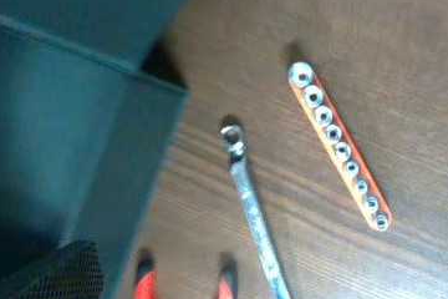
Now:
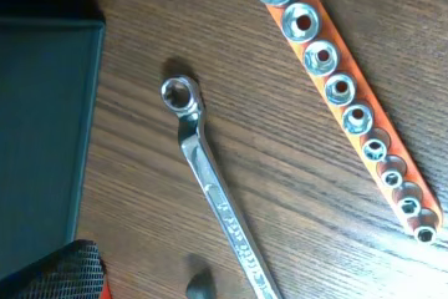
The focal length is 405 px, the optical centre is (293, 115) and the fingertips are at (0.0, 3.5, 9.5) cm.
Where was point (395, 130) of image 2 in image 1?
[363, 160]
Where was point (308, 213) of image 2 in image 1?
[306, 220]
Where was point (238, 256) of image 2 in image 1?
[258, 249]
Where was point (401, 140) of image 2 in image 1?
[366, 166]
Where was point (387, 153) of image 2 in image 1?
[358, 172]
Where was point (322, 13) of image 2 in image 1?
[324, 92]
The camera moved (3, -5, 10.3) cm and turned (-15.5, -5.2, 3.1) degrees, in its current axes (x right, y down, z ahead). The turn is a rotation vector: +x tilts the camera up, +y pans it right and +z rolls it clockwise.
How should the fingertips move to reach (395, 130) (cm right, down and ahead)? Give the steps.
Same point in image 1: (363, 160)
Lens distortion: small
Without the rotation = (363, 160) rotated by (15.5, 5.2, -3.1) degrees = (402, 44)
Shift in y = 44 − 130 = -86 px
Pixels from centre = 44 − 115 = -71 px
Depth = (focal length × move down − pixels from centre × move ahead) / shift = (405 × (-5) − (-71) × 10.3) / (-86) = (-2025 − (-731.3)) / (-86) = -1293.7 / (-86) = 15.0 cm
Right of the camera = (x − centre x) × depth / focal length = (395 − 293) × 15.0 / 405 = 3.8 cm
Down from the camera = (y − centre y) × depth / focal length = (130 − 115) × 15.0 / 405 = 0.6 cm
Offset = (right, down, depth) − fingertips = (3.8, 0.6, 15.0) − (0.0, 3.5, 9.5) = (3.8, -2.9, 5.5) cm
Is that point where the fingertips would close? no
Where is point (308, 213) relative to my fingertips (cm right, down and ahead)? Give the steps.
Same point in image 1: (306, 220)
Lens distortion: small
Without the rotation = (306, 220) rotated by (15.5, 5.2, -3.1) degrees = (345, 107)
Shift in y = 107 − 213 = -106 px
Pixels from centre = 107 − 115 = -8 px
Depth = (focal length × move down − pixels from centre × move ahead) / shift = (405 × (-5) − (-8) × 10.3) / (-106) = (-2025 − (-82.4)) / (-106) = -1942.6 / (-106) = 18.3 cm
Right of the camera = (x − centre x) × depth / focal length = (308 − 293) × 18.3 / 405 = 0.7 cm
Down from the camera = (y − centre y) × depth / focal length = (213 − 115) × 18.3 / 405 = 4.4 cm
Offset = (right, down, depth) − fingertips = (0.7, 4.4, 18.3) − (0.0, 3.5, 9.5) = (0.7, 0.9, 8.8) cm
Is that point where the fingertips would close? no
